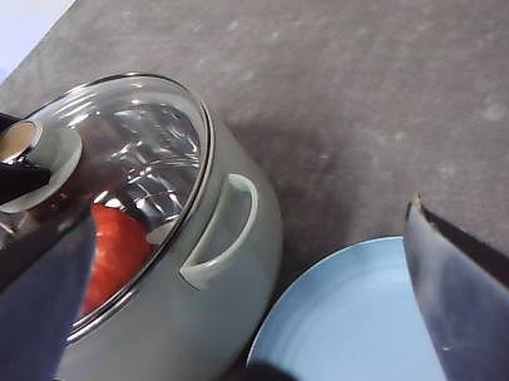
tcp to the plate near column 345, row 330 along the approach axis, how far About 0.191 m
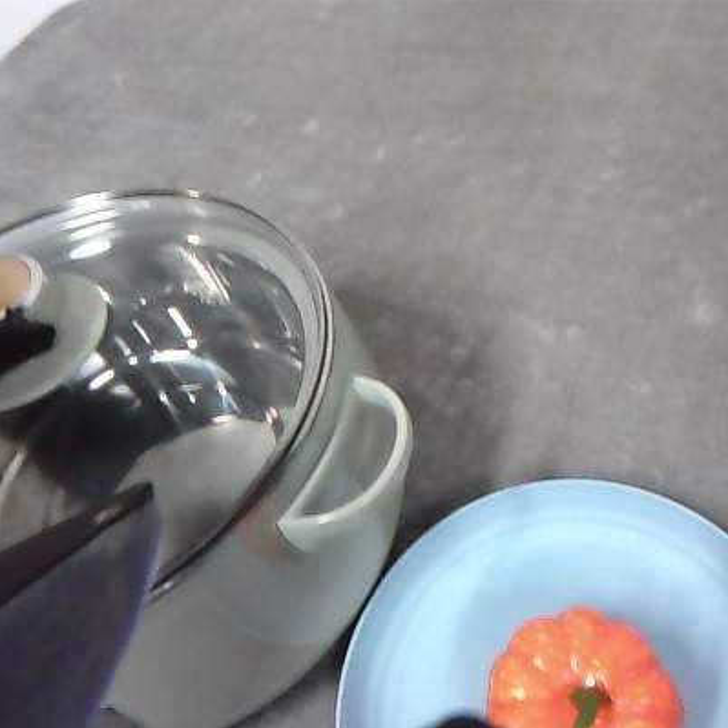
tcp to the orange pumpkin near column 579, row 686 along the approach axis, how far About 0.125 m
